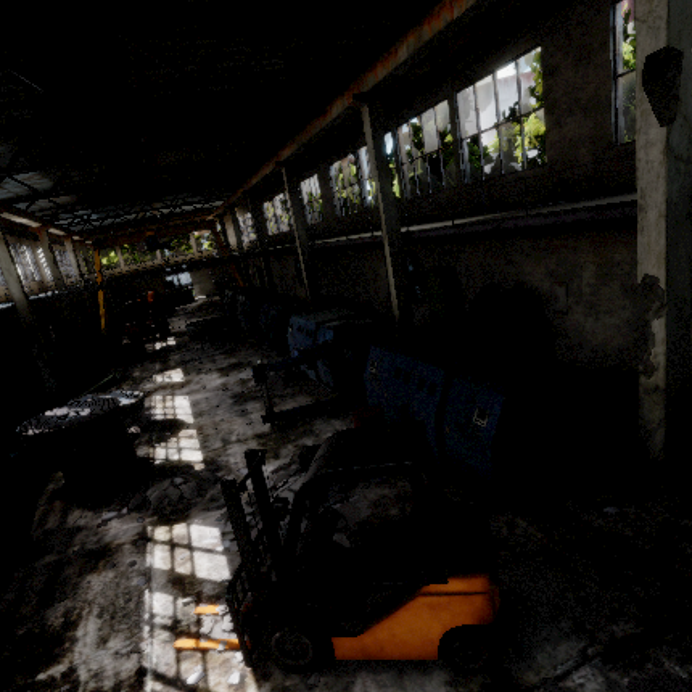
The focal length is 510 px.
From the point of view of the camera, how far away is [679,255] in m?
7.39

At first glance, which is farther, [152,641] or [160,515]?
[160,515]

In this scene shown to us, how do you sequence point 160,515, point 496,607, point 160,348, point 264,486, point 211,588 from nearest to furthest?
point 496,607, point 264,486, point 211,588, point 160,515, point 160,348

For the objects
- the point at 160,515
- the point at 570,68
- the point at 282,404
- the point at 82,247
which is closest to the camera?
the point at 160,515

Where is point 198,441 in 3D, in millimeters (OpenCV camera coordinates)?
(-3829, 2517, 13046)

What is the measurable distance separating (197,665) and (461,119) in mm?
15762

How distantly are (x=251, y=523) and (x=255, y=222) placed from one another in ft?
91.0

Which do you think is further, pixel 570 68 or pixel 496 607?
pixel 570 68

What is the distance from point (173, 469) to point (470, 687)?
8.56 meters

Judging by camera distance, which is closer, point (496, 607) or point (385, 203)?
point (496, 607)

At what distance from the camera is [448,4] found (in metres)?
10.6

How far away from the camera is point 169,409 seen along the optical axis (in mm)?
16475

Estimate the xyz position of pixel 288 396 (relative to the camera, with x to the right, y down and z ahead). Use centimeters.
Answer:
(-175, 159, 1549)

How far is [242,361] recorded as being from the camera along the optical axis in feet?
71.1

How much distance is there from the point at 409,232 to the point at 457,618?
11995 millimetres

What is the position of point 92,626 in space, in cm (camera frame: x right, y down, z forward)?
(-349, 387, 664)

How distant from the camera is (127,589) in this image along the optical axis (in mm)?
7329

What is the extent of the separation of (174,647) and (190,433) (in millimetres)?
8222

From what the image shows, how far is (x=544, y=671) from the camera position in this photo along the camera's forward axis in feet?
16.0

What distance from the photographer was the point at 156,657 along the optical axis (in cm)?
589

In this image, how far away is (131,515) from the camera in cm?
966

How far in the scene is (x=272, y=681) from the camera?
527 cm

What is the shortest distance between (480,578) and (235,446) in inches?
336
